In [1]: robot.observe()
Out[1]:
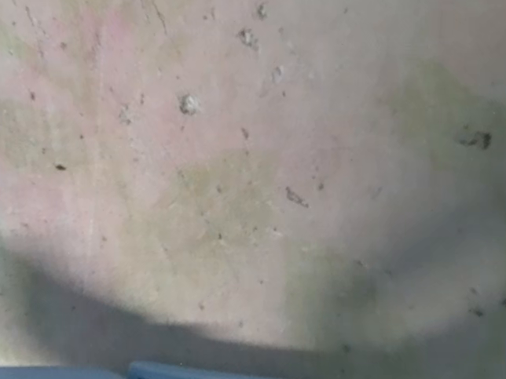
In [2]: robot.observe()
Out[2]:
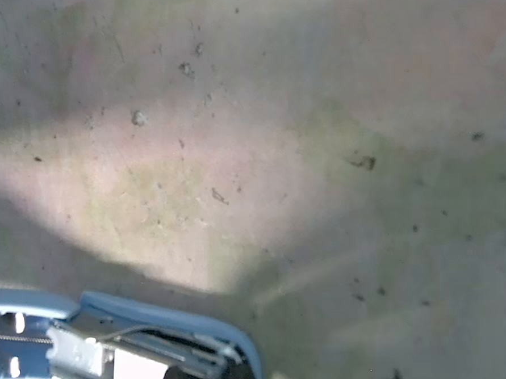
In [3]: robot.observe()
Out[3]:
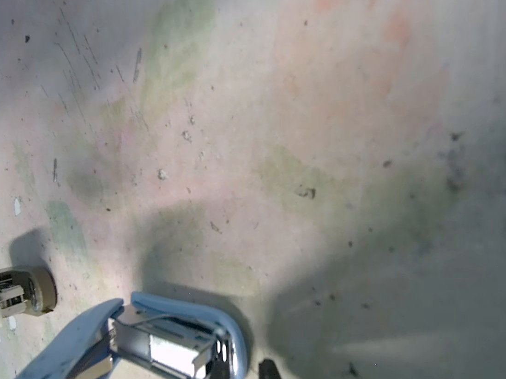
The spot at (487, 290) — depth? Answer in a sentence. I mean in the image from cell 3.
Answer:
Its depth is about 2.8 inches.
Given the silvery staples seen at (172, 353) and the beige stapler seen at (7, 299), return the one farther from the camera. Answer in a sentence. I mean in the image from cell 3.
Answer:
The beige stapler is more distant.
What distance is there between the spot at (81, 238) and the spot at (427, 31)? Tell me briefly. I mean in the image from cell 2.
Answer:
Approximately 4.3 inches.
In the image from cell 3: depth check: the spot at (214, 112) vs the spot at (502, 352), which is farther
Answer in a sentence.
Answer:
It's the spot at (214, 112).
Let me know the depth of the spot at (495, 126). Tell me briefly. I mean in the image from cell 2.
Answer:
Estimated at 3.3 inches.
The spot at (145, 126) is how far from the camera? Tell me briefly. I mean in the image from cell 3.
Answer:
About 4.9 inches.
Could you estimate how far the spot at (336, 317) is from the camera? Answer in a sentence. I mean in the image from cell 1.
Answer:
The depth is 4.4 inches.
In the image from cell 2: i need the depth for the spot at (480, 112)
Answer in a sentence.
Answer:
I'd say 3.3 inches.
